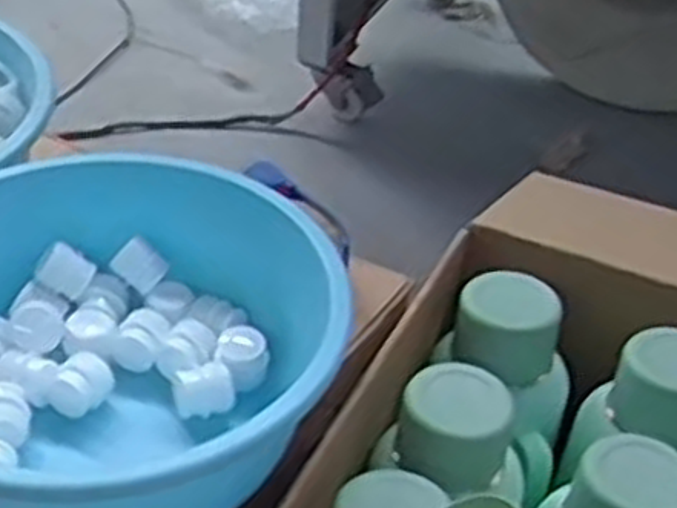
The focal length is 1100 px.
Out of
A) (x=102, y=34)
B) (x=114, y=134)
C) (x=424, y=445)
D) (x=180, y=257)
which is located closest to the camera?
(x=424, y=445)

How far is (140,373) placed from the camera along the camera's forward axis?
2.913ft

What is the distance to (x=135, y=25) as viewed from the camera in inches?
77.37

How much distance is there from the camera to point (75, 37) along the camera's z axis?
2.007m

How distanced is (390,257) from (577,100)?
39.6 centimetres

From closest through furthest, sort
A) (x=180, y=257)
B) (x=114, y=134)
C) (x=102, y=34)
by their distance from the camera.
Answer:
(x=180, y=257), (x=114, y=134), (x=102, y=34)

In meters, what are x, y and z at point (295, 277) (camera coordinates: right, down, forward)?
(-0.035, 0.019, 0.895)

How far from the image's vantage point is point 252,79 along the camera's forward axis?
1.797 meters

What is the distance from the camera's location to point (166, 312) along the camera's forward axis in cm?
91.0

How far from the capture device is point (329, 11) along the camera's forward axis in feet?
5.299

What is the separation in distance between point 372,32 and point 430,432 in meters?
1.306

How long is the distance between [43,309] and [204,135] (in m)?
0.845

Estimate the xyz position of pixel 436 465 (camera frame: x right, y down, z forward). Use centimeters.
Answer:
(7.4, 16.1, 84.0)

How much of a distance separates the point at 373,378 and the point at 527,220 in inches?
9.48

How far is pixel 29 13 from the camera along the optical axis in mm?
2020

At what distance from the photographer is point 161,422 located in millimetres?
849

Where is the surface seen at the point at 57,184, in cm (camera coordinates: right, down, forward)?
(-23.4, -5.8, 90.6)

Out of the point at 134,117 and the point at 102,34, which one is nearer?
the point at 134,117

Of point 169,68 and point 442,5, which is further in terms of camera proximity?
point 442,5

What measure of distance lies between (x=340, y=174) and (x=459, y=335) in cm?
76.2

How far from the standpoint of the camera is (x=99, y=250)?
3.030ft

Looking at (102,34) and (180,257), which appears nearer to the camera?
(180,257)

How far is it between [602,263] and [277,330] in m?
0.295
